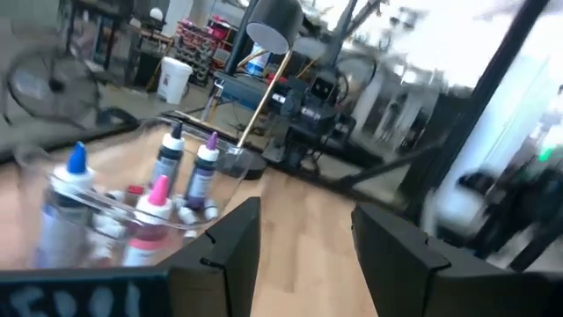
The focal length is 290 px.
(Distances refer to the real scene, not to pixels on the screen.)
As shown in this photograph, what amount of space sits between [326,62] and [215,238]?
556mm

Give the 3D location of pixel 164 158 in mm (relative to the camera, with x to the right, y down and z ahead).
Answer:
(-159, -4, 379)

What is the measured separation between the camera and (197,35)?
143.33 inches

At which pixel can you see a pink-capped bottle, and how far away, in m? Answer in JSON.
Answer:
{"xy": [157, 202], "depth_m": 0.244}

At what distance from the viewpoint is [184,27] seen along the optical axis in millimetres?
3591

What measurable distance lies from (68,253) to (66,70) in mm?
2273

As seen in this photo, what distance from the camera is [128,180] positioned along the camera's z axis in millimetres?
344

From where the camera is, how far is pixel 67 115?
1.979 meters

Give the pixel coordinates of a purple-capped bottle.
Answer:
(208, 167)

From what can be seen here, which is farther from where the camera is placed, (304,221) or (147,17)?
(147,17)

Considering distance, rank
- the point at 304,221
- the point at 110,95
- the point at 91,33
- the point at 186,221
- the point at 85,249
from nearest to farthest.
the point at 85,249
the point at 186,221
the point at 304,221
the point at 110,95
the point at 91,33

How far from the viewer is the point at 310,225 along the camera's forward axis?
1.344 feet

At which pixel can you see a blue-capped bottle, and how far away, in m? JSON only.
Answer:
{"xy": [76, 176], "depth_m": 0.243}

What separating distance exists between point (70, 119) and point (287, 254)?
2.293m

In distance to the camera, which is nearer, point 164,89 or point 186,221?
point 186,221

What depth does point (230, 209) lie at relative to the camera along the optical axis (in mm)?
372

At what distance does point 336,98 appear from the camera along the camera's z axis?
1.840 ft

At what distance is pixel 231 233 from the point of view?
0.074m

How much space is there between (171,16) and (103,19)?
2.507 feet

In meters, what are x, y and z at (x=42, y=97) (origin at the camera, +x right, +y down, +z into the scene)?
(-1.580, -0.418, 1.843)
